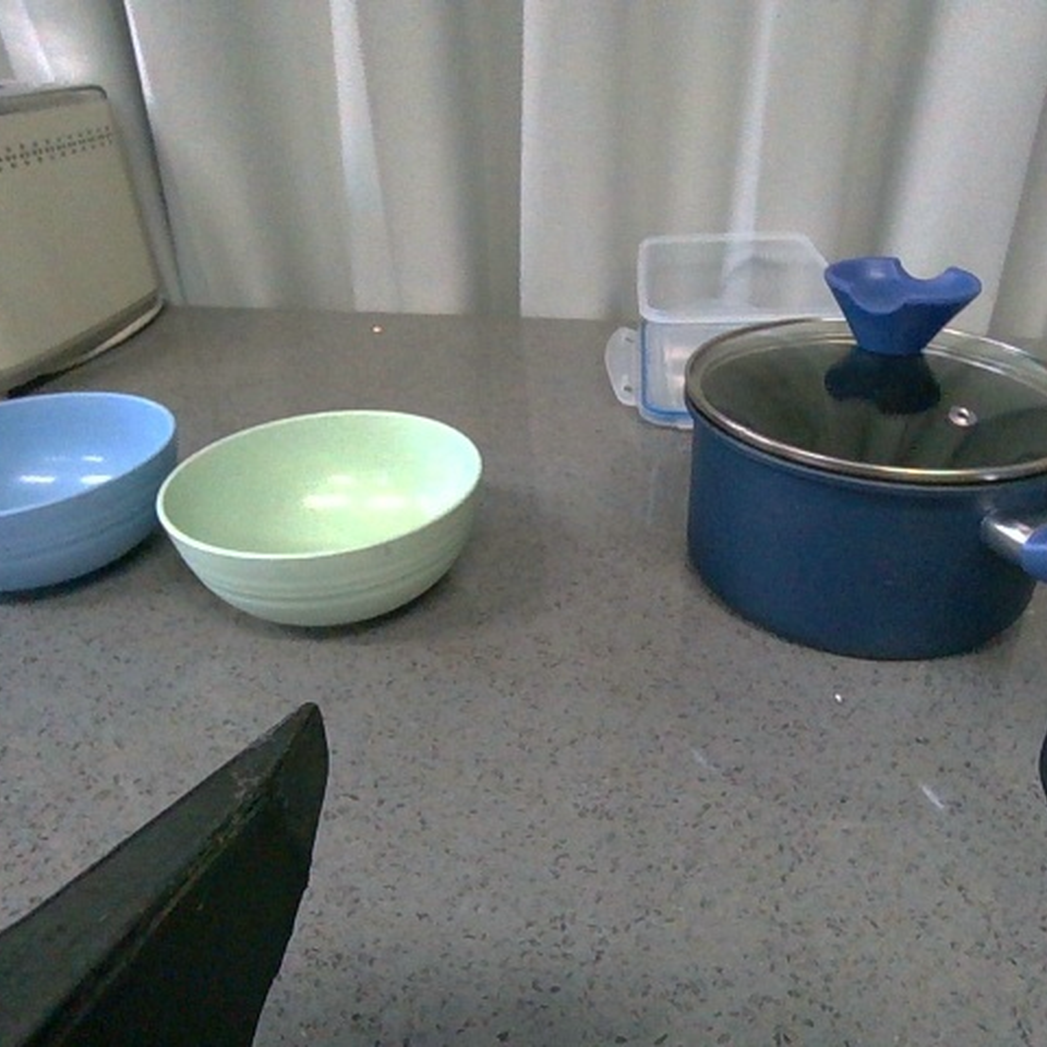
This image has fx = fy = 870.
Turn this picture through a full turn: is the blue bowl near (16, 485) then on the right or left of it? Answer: left
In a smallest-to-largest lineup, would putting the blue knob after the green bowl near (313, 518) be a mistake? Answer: yes
